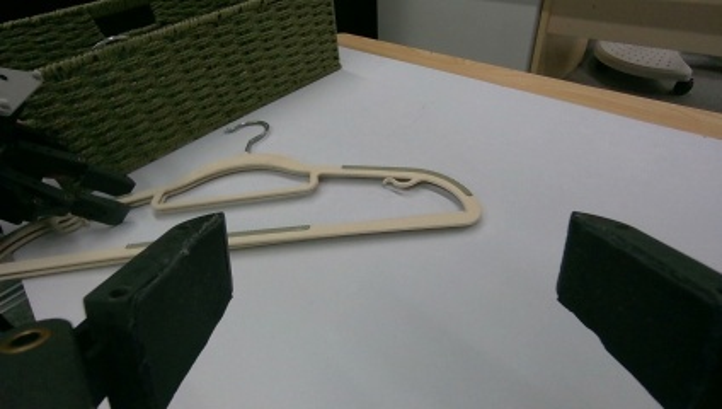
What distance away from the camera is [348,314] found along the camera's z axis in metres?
0.24

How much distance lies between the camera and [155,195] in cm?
35.0

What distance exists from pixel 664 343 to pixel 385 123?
368 mm

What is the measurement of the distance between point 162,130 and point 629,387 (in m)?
0.45

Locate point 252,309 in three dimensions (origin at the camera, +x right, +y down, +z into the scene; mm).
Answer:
(-73, 72, 252)

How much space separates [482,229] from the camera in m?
0.28

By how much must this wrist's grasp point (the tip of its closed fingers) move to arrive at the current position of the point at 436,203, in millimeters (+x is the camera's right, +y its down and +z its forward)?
(55, -7, 199)

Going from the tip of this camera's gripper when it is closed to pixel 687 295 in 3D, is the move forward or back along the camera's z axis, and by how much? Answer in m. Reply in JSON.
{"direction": "back", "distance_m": 0.048}

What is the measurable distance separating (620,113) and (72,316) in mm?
533

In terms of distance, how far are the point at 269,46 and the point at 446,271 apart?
35.1 centimetres

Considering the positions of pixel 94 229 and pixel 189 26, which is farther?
pixel 189 26

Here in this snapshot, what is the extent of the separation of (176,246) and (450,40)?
1.69m

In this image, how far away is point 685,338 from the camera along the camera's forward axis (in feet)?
0.21

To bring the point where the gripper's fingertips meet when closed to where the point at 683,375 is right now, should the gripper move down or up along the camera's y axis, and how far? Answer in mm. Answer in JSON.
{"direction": "down", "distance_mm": 24}

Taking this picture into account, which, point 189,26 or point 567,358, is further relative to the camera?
point 189,26

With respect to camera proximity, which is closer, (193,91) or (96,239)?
(96,239)

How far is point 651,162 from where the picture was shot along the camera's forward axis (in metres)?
0.32

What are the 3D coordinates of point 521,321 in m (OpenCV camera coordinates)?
(0.099, 0.072, 0.225)

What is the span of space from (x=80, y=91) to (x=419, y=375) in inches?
14.85

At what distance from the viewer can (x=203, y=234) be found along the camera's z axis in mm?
80

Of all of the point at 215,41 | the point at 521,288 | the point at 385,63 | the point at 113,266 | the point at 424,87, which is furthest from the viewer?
the point at 385,63

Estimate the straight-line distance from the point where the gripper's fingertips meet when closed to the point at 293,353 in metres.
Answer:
0.15

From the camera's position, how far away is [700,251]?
0.25 m

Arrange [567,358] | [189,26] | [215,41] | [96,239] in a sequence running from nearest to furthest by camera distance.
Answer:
[567,358]
[96,239]
[189,26]
[215,41]

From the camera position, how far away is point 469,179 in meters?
0.33

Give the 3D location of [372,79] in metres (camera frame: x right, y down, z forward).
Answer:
(0.016, -0.171, 0.507)

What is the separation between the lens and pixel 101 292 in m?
0.06
